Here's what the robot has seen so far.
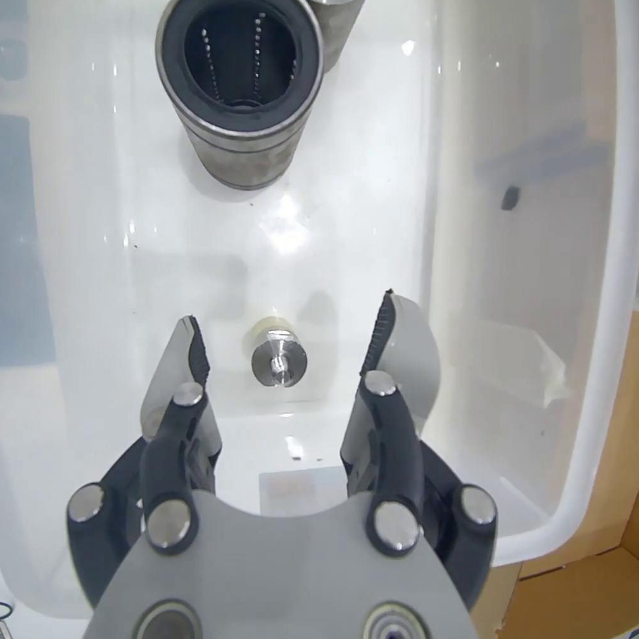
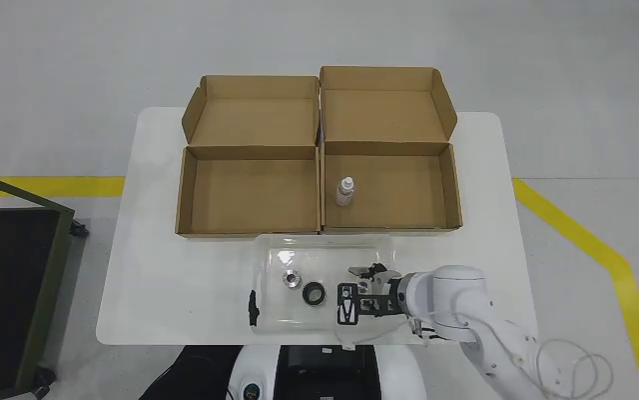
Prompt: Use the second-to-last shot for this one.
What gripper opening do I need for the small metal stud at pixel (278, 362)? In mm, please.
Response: 25 millimetres

